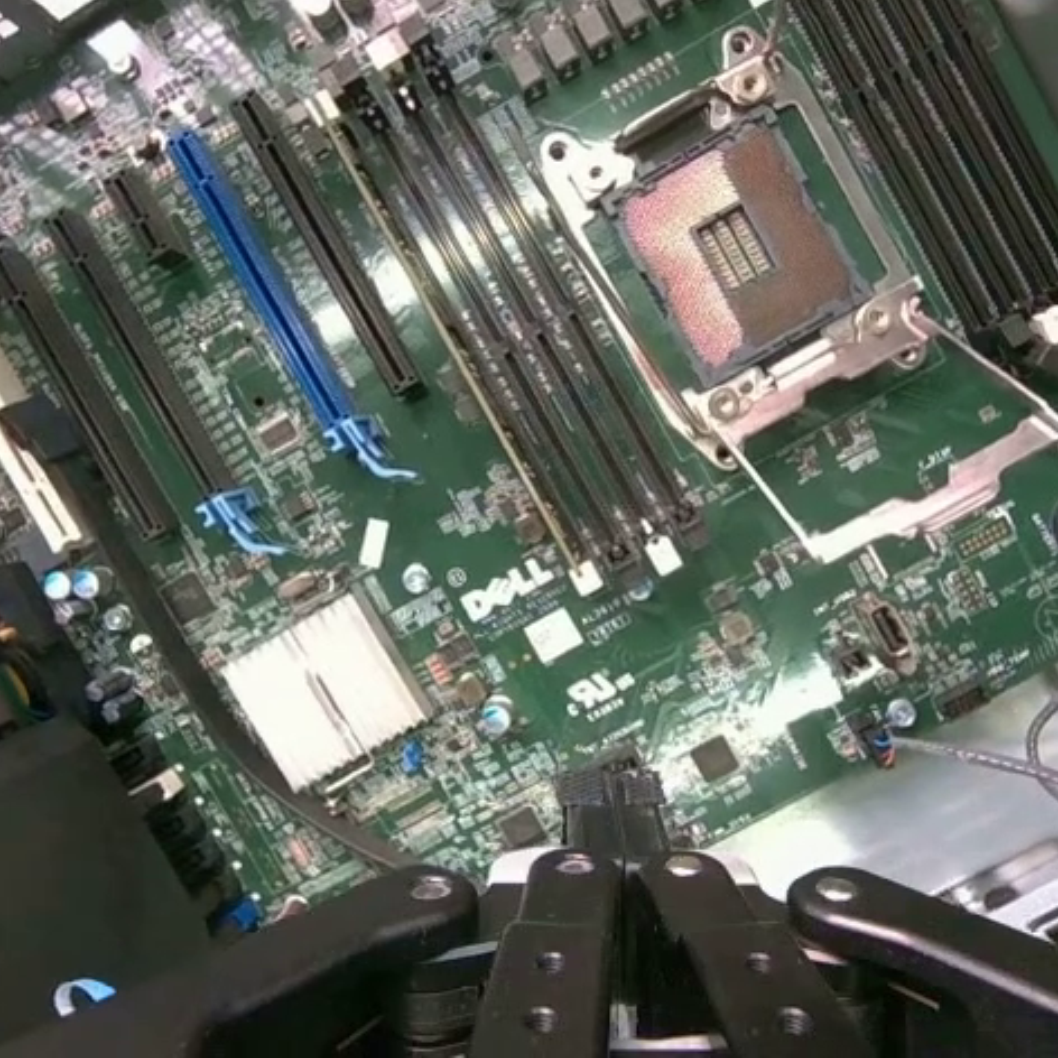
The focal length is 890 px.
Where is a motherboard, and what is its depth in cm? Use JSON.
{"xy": [532, 353], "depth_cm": 24.2}
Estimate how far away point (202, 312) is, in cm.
24.7
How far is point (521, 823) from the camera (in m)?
0.25
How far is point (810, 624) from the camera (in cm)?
24.6
